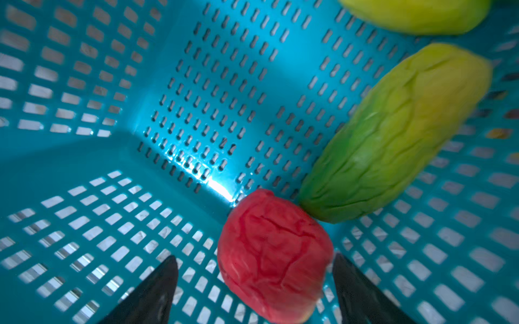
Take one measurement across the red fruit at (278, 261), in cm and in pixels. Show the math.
Real span ≈ 6.0 cm
Edges: (222, 230), (322, 285)
Span in the image = √((322 − 222)² + (285 − 230)²) = 114 px
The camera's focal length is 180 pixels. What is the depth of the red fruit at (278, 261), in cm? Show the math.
Distance from the camera = focal length × real span ÷ span in the image = 180 × 6.0 ÷ 114 = 9.5 cm
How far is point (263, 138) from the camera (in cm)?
15.0
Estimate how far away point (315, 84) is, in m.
0.139
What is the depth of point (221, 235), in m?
0.111
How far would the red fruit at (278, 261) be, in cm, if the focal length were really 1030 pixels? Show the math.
Distance from the camera = focal length × real span ÷ span in the image = 1030 × 6.0 ÷ 114 = 54.2 cm
